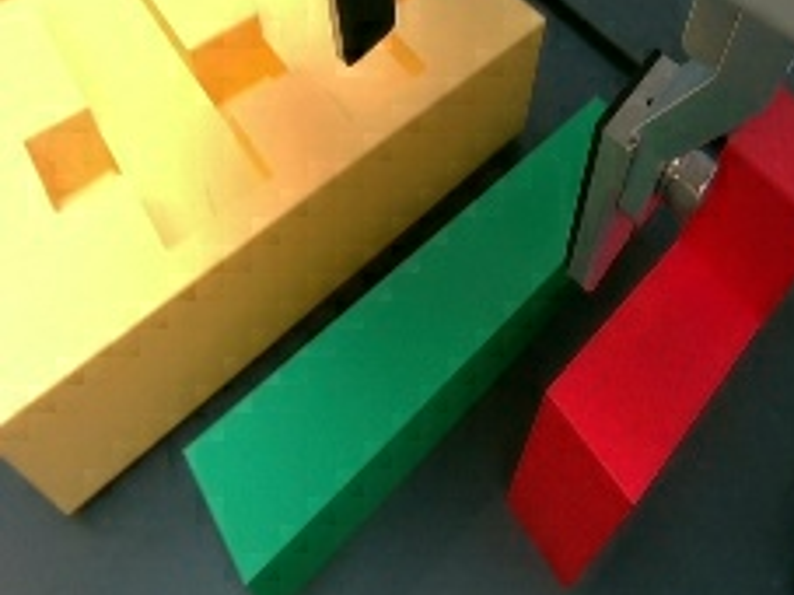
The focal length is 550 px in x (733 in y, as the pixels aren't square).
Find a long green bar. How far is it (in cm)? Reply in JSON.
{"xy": [295, 470], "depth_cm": 16.1}
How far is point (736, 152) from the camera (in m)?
0.15
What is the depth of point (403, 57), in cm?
23.5
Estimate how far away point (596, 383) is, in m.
0.15
